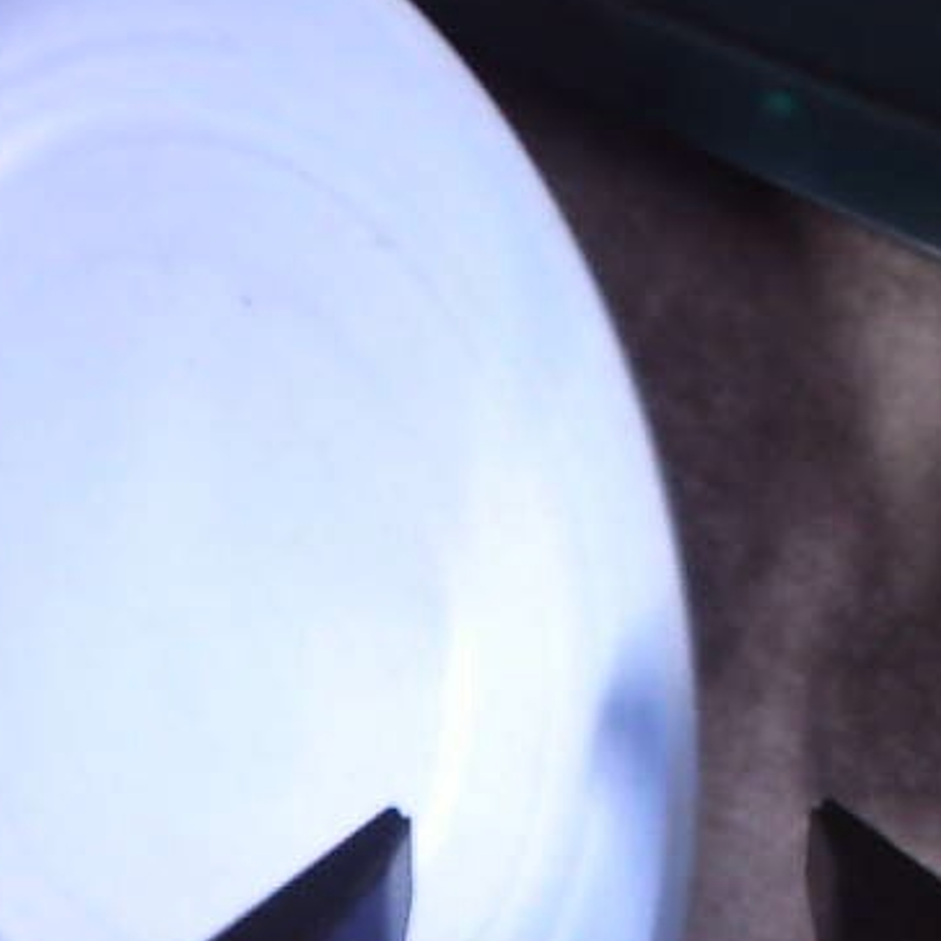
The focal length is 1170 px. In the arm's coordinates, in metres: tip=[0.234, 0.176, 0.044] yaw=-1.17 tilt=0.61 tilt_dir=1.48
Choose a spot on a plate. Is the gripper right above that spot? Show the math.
Plate: at (211, 501)
Spot straight below the gripper: (662, 815)
Gap right in the picture ≈ -0.070 m
Gap up in the picture ≈ 0.033 m
Picture right, in the arm's axes = (cos(yaw), sin(yaw)) = (cos(-1.17), sin(-1.17)) = (0.390, -0.921)
Picture up, in the arm's axes = (-sin(yaw), cos(yaw)) = (0.921, 0.390)
Move = gap right · picture right + gap up · picture up = -0.070 · (0.390, -0.921) + 0.033 · (0.921, 0.390) = (0.003, 0.077) m
Target = tip + move = (0.234, 0.176) + (0.003, 0.077) = (0.237, 0.253) m
Length of the move = √(0.003² + 0.077²) = 0.077 m
Lined up (within 0.02 m)? 0.077 ≥ 0.02, so no
